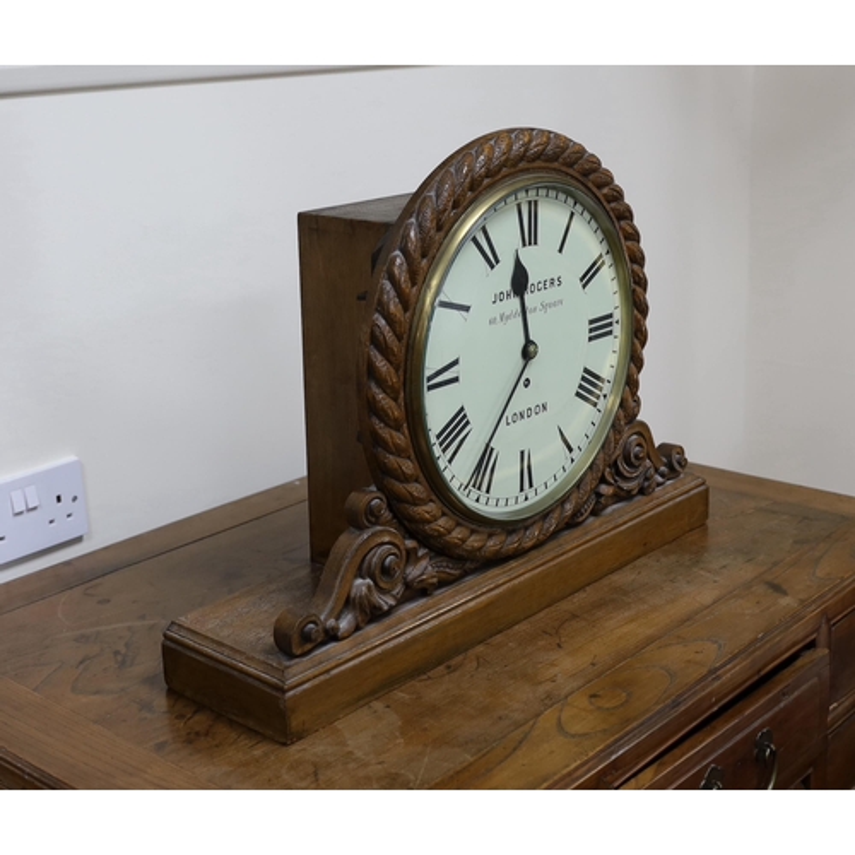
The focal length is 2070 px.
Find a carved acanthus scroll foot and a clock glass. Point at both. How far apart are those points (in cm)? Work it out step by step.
Carved acanthus scroll foot: at (363, 577), depth ≈ 184.3 cm
Clock glass: at (520, 349), depth ≈ 194.8 cm
Gap across the image ≈ 25.2 cm
Depth gap = 194.8 - 184.3 = 10.5 cm
Total distance = sqrt(gap across the image^2 + depth gap^2) = sqrt(25.2^2 + 10.5^2) = 27.3 cm
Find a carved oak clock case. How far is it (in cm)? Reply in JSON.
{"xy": [457, 431], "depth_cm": 189.9}
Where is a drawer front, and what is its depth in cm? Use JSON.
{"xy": [756, 737], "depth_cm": 193.3}
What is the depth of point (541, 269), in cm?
195.3
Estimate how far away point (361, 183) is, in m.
2.521
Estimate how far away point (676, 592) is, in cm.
203.7
